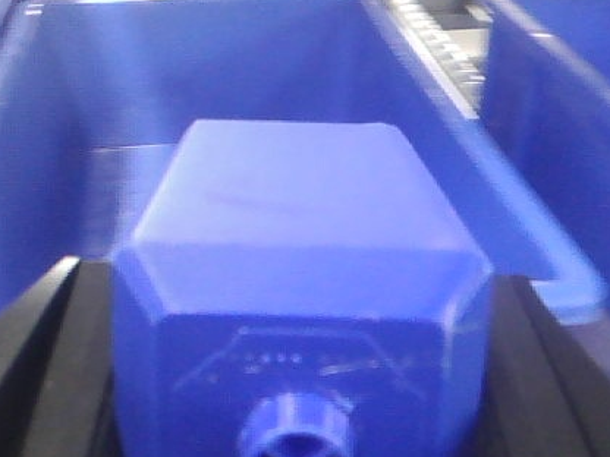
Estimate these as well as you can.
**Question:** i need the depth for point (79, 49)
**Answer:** 0.695 m

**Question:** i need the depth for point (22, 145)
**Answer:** 0.542 m

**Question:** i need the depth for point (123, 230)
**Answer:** 0.662 m

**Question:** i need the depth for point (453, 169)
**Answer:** 0.526 m

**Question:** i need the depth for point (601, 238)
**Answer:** 0.592 m

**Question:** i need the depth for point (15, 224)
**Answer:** 0.505 m

